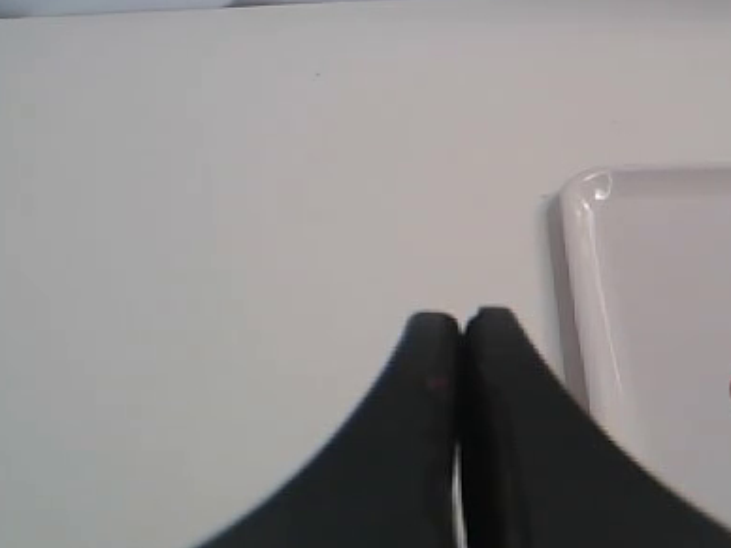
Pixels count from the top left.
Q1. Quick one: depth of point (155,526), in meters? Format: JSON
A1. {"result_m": 0.335}

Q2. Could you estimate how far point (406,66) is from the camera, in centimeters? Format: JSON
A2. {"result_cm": 58.6}

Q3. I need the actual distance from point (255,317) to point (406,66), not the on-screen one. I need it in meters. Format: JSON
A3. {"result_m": 0.241}

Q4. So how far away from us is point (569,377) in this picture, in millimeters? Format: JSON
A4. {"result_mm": 365}

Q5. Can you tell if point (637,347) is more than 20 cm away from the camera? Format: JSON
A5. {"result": true}

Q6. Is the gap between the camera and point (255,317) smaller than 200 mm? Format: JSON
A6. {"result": false}

